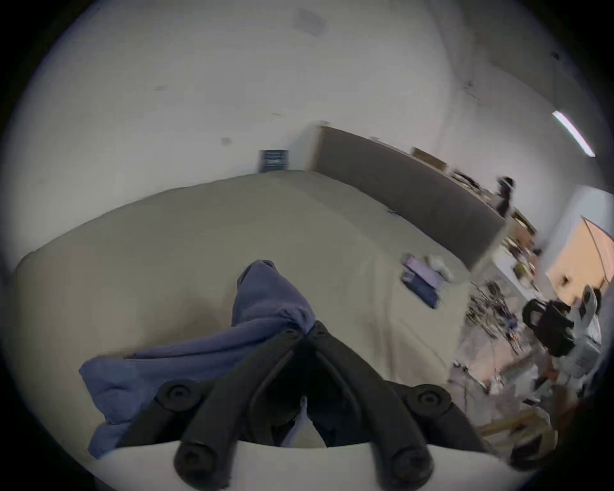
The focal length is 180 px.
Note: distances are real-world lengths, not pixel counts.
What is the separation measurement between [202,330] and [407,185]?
2.988 feet

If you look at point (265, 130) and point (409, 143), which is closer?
point (265, 130)

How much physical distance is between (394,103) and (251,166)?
5.436 ft

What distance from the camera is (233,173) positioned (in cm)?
86.5

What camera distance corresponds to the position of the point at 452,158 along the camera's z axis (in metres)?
3.168

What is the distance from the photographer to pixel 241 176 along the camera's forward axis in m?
0.862

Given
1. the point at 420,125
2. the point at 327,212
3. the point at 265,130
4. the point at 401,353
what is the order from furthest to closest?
1. the point at 420,125
2. the point at 265,130
3. the point at 327,212
4. the point at 401,353

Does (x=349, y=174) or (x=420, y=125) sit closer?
(x=349, y=174)

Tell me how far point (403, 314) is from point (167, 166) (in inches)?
40.55

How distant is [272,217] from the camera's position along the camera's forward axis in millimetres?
608

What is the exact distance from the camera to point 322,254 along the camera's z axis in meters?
0.510

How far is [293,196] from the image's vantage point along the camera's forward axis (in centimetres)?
76.0

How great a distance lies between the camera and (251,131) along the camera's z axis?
0.785m

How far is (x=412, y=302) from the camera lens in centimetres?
44.7

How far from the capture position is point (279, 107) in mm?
788

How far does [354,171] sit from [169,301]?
96.8cm

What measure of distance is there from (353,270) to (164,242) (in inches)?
21.40

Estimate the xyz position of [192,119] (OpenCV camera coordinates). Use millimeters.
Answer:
(-490, -543, 549)

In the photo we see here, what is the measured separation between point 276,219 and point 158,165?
598 mm

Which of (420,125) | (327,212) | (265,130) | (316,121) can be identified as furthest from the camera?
(420,125)

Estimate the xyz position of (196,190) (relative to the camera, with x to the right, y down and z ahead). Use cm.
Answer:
(-47.9, -24.1, 66.7)

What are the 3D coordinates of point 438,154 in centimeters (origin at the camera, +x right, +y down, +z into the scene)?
(300.3, -210.0, 310.7)

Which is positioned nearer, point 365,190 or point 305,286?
point 305,286
